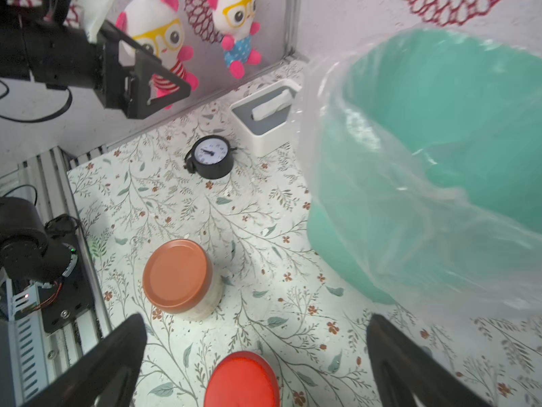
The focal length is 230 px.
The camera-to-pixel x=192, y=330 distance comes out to 34.4 cm.
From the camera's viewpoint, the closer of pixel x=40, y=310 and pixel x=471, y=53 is pixel x=471, y=53.
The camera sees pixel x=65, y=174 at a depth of 49.3 cm.
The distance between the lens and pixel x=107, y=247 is 40.7 cm.
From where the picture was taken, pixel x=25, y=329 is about 33.8 cm away.
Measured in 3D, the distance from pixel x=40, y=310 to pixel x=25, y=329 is 2.8 cm.
